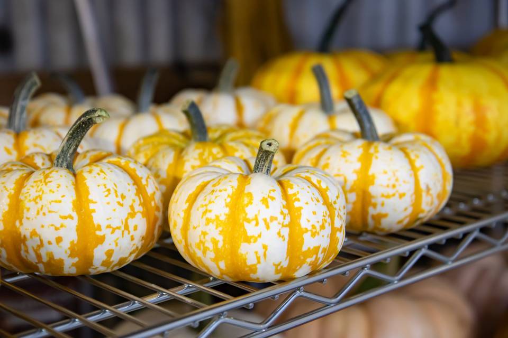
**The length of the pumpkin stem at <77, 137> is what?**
0.039 m.

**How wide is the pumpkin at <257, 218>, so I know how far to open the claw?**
0.092 m.

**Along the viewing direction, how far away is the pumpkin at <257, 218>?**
0.481 m.

